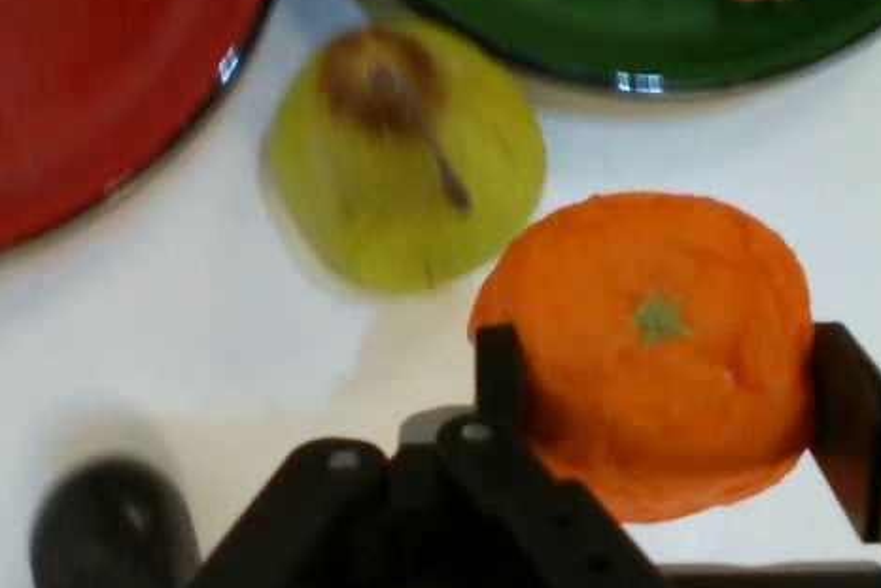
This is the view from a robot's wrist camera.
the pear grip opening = 0.07 m
